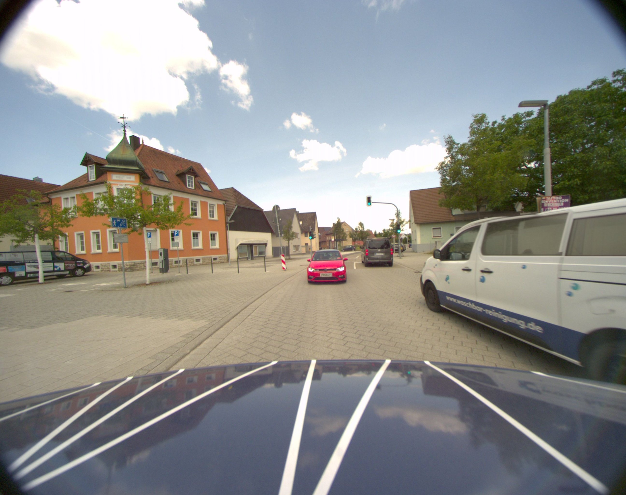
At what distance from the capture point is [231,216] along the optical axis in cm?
2747

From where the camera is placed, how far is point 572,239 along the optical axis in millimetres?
2247

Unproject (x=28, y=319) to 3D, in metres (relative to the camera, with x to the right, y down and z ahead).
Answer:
(-7.71, 1.88, 5.94)

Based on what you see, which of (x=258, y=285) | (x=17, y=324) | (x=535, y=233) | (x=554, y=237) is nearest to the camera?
(x=554, y=237)

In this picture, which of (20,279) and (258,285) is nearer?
(258,285)

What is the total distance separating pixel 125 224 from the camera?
32.7 ft

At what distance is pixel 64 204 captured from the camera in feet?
65.6

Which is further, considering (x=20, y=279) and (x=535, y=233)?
(x=20, y=279)

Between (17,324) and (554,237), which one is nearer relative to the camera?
(554,237)

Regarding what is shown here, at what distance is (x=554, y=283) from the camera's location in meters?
2.32

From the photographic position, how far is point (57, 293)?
10.1 meters

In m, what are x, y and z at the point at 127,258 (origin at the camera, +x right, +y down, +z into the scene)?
(-15.35, 0.71, 18.08)

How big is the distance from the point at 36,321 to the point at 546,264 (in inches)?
410

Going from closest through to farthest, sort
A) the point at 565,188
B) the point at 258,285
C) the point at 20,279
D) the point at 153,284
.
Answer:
1. the point at 258,285
2. the point at 153,284
3. the point at 20,279
4. the point at 565,188

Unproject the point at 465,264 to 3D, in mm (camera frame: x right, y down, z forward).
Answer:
(2546, 237, 3712)

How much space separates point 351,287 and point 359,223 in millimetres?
53480

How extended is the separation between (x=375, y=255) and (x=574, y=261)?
1172 cm

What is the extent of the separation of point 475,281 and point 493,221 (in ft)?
108

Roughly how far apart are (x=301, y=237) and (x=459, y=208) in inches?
1542

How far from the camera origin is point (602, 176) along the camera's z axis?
60.6 feet

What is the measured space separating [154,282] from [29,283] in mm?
9593

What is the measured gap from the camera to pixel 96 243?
1930cm

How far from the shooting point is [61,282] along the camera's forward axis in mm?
13824
